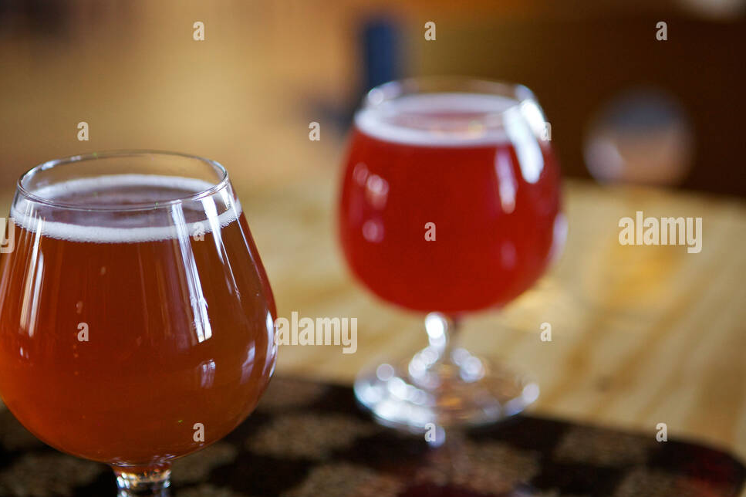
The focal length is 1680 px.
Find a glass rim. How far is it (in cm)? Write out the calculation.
Position in the image: (122, 154)
Opposite edges: (15, 183), (228, 179)
Size in pixels = √((228 − 15)² + (183 − 179)²) = 213 px
True size ≈ 6.1 cm
Distance = focal length × true size / size in pixels = 1680 × 6.1 / 213 = 48.1 cm
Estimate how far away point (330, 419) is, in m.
0.602
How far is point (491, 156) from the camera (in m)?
0.595
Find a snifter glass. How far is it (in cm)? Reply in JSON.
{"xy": [134, 364], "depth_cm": 46.7}
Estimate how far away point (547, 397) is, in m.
0.619
